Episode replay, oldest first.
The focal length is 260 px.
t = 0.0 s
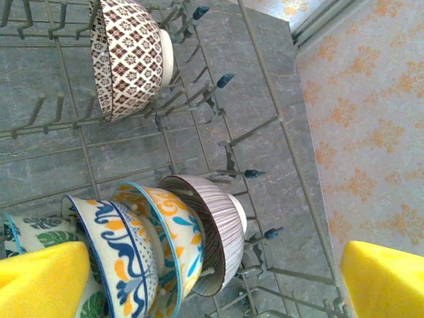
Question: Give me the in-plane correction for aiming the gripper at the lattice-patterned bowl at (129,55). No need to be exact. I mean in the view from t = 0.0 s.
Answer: Left by 0.07 meters / up by 0.06 meters

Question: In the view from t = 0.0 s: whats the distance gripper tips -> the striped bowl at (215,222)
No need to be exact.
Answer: 0.10 meters

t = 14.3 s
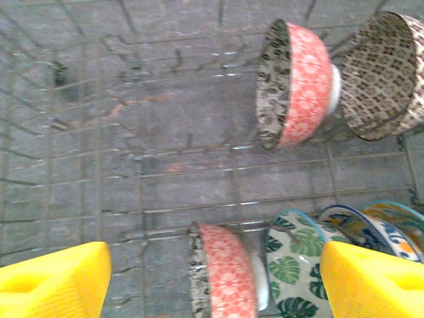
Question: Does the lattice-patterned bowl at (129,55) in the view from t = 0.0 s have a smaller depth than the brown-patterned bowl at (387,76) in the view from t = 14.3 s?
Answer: Yes

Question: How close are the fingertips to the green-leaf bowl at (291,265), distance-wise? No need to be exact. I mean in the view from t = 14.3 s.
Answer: 0.22 meters

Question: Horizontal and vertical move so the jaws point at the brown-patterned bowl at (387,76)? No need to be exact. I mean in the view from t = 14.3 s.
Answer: Right by 0.19 meters / up by 0.03 meters

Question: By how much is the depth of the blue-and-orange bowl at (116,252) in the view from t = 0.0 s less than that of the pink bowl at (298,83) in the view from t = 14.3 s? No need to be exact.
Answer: 0.03 meters

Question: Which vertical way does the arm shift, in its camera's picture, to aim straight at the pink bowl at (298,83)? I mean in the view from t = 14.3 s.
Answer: Up

